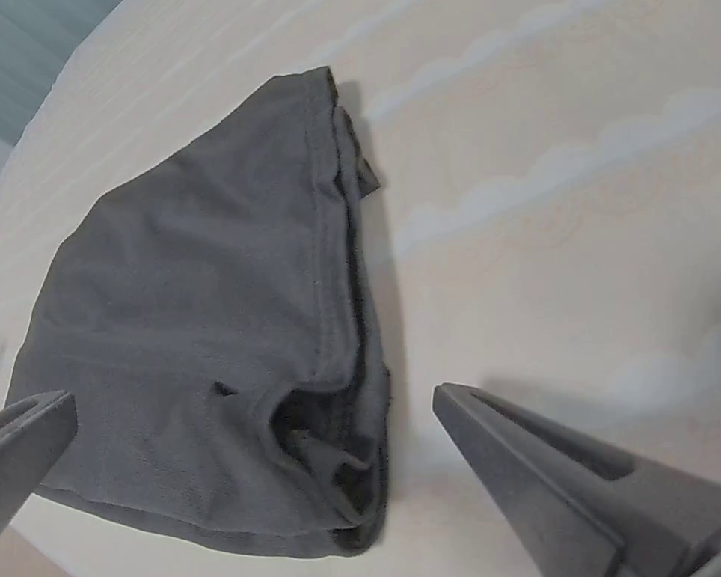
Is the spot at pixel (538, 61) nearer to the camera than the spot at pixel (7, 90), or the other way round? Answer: The spot at pixel (538, 61)
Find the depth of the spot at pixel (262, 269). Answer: 16.3 cm
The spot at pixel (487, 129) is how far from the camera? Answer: 15.2 cm
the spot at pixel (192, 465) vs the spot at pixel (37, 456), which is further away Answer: The spot at pixel (192, 465)
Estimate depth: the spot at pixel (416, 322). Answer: 14.1 cm
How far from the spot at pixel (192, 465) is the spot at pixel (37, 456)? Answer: 7.5 cm
